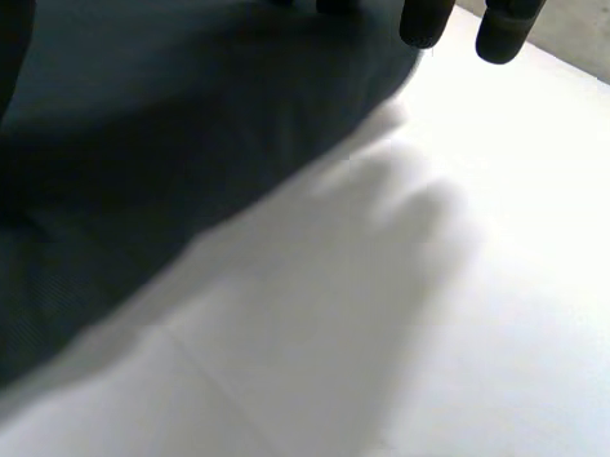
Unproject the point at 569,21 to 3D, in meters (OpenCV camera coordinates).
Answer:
(0.264, -0.208, 0.525)

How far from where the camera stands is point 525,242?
8.33 inches

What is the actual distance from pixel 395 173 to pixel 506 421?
108mm

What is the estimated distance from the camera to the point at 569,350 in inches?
6.70

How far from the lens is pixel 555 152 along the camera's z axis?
0.995 ft

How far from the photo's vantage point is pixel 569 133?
34.1cm

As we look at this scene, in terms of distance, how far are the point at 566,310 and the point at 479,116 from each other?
152 mm

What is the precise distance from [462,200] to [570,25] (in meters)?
0.412

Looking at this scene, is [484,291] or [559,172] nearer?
[484,291]

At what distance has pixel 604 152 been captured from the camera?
0.336 metres

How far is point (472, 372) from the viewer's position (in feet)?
0.489

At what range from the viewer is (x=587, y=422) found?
15.0cm

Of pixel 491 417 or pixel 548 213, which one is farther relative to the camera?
pixel 548 213

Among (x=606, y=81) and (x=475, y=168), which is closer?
(x=475, y=168)

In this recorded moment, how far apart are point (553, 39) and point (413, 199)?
435 mm

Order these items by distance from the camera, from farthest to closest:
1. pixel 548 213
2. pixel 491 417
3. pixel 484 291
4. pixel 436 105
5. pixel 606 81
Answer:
pixel 606 81 > pixel 436 105 > pixel 548 213 > pixel 484 291 > pixel 491 417

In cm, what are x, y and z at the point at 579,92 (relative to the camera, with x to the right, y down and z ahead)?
(23.2, -11.6, 44.6)

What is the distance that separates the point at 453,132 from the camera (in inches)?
10.78

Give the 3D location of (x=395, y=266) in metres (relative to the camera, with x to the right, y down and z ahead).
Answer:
(0.029, 0.013, 0.171)

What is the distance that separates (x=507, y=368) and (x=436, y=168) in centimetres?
10.4

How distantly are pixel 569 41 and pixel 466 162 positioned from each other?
37.3cm

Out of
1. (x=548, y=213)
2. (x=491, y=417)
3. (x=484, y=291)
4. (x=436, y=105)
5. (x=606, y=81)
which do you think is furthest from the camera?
(x=606, y=81)

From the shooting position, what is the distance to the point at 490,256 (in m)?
0.195
